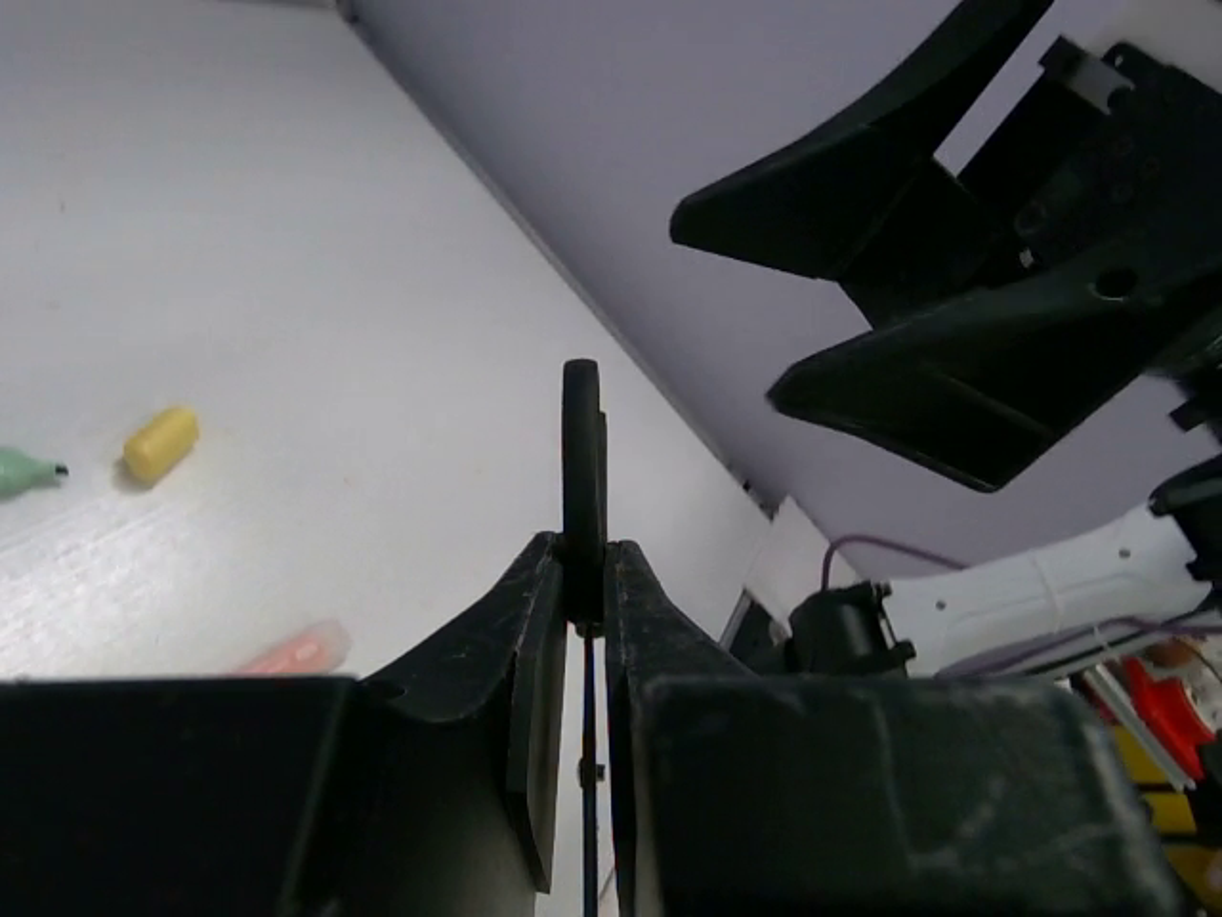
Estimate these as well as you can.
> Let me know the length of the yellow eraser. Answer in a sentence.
Physically, the yellow eraser is about 0.044 m in length.
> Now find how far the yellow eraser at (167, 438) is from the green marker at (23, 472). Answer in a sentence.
distance from the green marker at (23, 472) to the yellow eraser at (167, 438) is roughly 0.063 m
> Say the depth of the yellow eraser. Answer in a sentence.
Measured from the camera, the yellow eraser is 0.387 m away.
